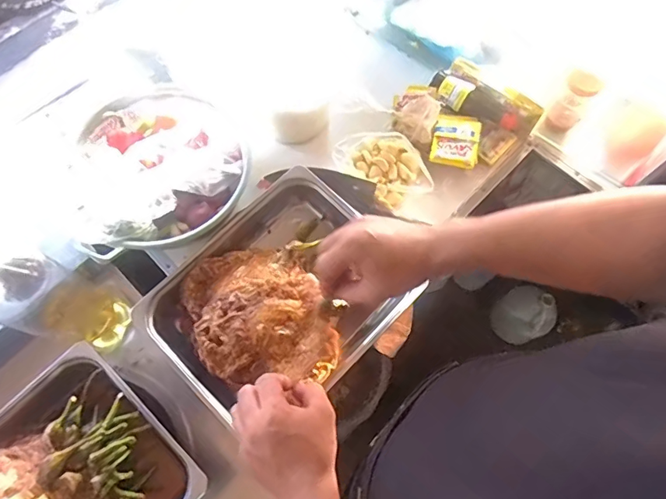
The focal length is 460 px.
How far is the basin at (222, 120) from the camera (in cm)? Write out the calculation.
Endpoints: (186, 92), (102, 264)
Actual span ≈ 29.2 cm
Span in pixels = sqrt((186 - 102)^2 + (264 - 92)^2) = 191 px
Depth = focal length * actual span / span in pixels = 460 * 29.2 / 191 = 70.3 cm
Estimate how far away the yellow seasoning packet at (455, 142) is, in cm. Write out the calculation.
Endpoints: (460, 115), (452, 166)
Actual span ≈ 8.2 cm
Span in pixels = sqrt((460 - 452)^2 + (166 - 115)^2) = 52 px
Depth = focal length * actual span / span in pixels = 460 * 8.2 / 52 = 72.5 cm
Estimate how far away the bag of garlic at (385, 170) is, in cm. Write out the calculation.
Endpoints: (355, 134), (397, 210)
Actual span ≈ 13.7 cm
Span in pixels = sqrt((397 - 355)^2 + (210 - 134)^2) = 87 px
Depth = focal length * actual span / span in pixels = 460 * 13.7 / 87 = 72.4 cm
